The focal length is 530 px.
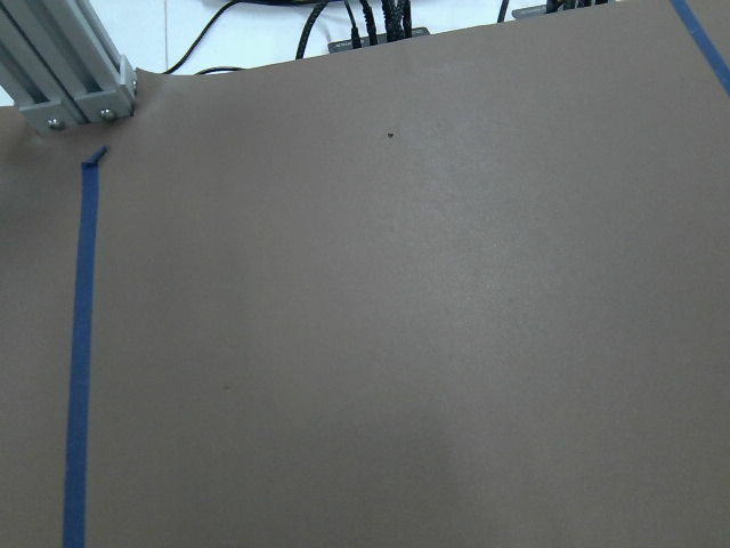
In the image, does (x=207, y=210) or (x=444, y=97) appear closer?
(x=207, y=210)

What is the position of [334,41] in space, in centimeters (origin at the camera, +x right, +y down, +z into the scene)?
(-2.9, -21.5, 49.1)

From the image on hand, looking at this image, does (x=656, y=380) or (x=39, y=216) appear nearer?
(x=656, y=380)

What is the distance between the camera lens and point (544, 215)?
0.298 metres

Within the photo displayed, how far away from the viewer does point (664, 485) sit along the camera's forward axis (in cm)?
23.4

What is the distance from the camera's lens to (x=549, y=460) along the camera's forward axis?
24.1 centimetres

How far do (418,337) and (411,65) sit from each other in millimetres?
191

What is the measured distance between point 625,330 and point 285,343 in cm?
17.3

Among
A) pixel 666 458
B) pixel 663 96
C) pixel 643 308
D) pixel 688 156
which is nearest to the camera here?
pixel 666 458

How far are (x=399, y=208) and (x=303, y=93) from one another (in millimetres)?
110

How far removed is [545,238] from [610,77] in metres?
0.131

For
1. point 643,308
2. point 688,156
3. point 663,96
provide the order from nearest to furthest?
1. point 643,308
2. point 688,156
3. point 663,96

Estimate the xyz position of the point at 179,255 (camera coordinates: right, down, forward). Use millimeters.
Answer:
(-106, -10, 300)

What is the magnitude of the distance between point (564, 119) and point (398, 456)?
0.225 m

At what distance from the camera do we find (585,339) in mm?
265

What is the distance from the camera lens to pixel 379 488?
0.240 metres

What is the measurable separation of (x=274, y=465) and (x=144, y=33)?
18.84 inches

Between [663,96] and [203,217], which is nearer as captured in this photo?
[203,217]

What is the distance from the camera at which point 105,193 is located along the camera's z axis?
1.055 ft

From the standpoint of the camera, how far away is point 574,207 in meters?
0.299

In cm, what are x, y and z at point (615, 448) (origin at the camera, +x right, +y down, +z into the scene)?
(11.4, 8.1, 24.2)

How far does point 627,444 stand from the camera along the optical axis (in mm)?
243

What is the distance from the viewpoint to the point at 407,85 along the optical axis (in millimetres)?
346
